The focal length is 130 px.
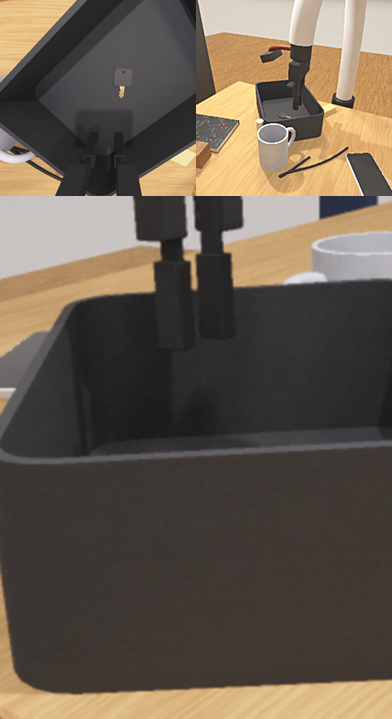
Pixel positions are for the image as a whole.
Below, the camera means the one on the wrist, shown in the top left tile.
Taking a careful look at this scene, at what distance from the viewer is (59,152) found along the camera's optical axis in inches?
6.95

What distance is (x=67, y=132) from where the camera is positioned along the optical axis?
22.2cm

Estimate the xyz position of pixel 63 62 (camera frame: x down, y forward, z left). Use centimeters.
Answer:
(-4.9, 20.5, 4.9)

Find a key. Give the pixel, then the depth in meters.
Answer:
[122,79], 0.200 meters

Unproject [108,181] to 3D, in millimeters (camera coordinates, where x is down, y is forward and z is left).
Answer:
(122, 182, -16)

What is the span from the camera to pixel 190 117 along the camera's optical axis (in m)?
0.165

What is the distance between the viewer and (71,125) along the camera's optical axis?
230 mm

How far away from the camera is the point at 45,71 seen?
0.193 m

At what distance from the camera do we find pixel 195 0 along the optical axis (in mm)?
155

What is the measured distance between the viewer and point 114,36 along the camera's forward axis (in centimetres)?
19.0

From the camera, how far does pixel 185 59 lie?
0.188 m

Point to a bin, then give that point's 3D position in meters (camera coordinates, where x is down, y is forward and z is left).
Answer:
(169, 54), at (-0.063, 0.188, -0.104)
